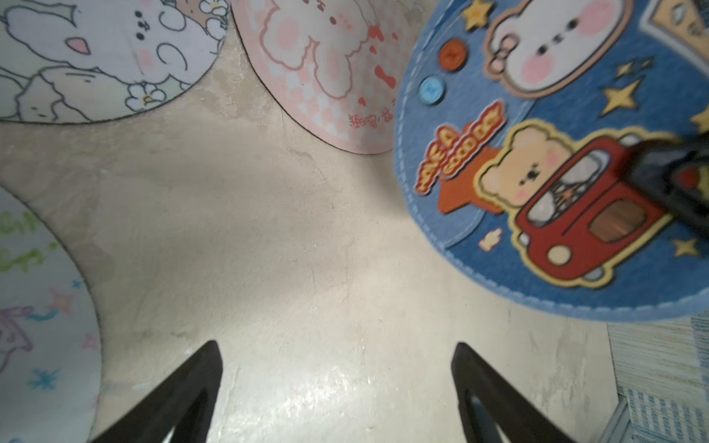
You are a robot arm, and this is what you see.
Q: If I wanted my jaws lined up with the doodle coaster at pixel column 567, row 80, how far would I slide sideways? Use a full sentence.
A: The side offset from the fingertips to the doodle coaster at pixel column 567, row 80 works out to 0.103 meters right.
Q: In the camera's picture, would you move the gripper up or down to point at the doodle coaster at pixel column 567, row 80? Use a full sentence.
A: As shown by the wrist cam, the gripper reaches the doodle coaster at pixel column 567, row 80 in aim by moving up.
Q: What's the remaining forward stroke to the doodle coaster at pixel column 567, row 80? Use a full sentence.
A: Ignoring sideways offset, the doodle coaster at pixel column 567, row 80 is ahead of the fingertips along the gripper's axis by 0.066 meters.
